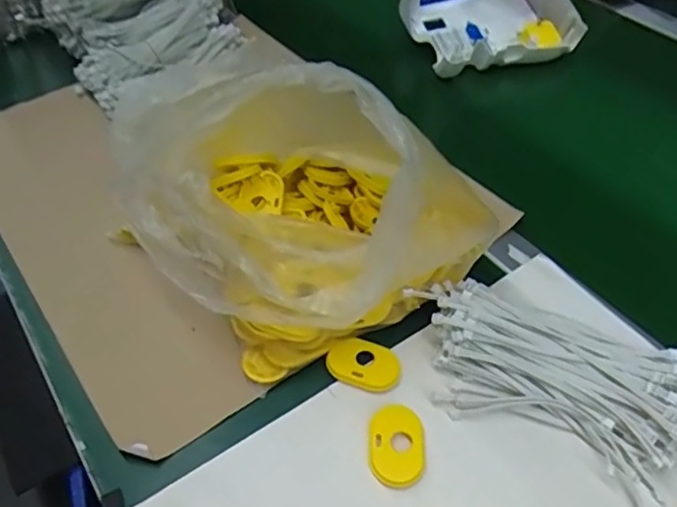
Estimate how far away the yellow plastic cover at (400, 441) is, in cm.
40.2
